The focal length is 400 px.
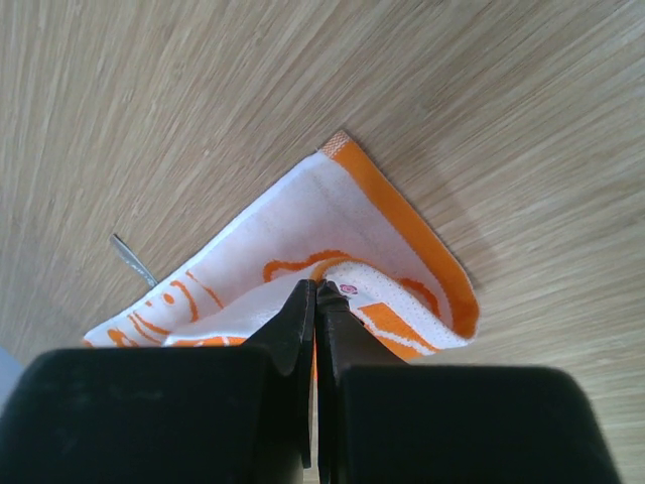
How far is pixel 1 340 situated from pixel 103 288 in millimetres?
477

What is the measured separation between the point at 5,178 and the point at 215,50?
297 millimetres

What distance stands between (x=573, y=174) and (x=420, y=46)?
77 millimetres

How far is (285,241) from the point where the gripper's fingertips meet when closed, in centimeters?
9.1

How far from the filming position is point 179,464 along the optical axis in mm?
28

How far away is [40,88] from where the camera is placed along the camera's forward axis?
0.268 meters

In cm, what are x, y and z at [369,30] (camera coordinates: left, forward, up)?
(-1.8, 15.5, 8.3)

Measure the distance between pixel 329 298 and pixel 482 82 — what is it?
0.329 ft

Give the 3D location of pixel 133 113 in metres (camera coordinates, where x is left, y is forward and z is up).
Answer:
(0.117, 0.240, 0.078)

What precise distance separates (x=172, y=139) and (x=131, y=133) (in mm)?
35

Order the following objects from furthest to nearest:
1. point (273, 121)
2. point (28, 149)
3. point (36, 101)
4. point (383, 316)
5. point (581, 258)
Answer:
1. point (28, 149)
2. point (36, 101)
3. point (383, 316)
4. point (273, 121)
5. point (581, 258)

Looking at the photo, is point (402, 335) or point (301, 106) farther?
point (402, 335)

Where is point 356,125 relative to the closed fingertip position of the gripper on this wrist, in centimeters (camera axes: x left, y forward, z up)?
(-1.7, 3.0, 7.1)

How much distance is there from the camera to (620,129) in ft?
0.446

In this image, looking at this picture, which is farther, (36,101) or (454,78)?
(36,101)

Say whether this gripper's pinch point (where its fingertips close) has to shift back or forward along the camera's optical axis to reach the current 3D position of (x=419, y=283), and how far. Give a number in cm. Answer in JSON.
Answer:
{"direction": "forward", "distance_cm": 5.6}

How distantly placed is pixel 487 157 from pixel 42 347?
69.4cm

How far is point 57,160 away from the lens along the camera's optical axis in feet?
1.004

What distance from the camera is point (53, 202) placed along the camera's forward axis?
343 millimetres

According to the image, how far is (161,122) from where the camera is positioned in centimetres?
23.3

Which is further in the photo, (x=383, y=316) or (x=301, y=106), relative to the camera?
(x=383, y=316)

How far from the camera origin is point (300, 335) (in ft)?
0.297

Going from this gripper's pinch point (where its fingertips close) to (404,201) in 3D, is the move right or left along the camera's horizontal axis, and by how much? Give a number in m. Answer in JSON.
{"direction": "right", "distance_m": 0.041}

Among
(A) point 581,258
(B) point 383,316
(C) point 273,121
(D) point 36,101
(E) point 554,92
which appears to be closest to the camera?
(E) point 554,92

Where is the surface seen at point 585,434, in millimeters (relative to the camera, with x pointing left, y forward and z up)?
(-21, 31, -15)

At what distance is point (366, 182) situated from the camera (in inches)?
7.47

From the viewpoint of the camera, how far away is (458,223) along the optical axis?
182 millimetres
